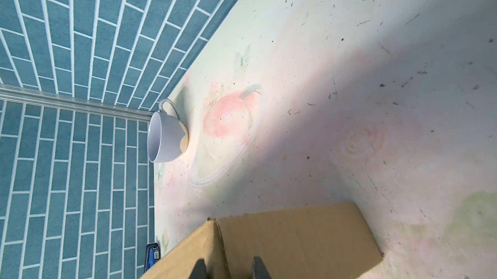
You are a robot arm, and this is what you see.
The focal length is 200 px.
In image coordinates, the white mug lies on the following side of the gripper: left.
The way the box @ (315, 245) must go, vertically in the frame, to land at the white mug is up.
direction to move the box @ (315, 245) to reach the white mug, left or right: left
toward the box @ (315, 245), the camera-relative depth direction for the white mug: closer
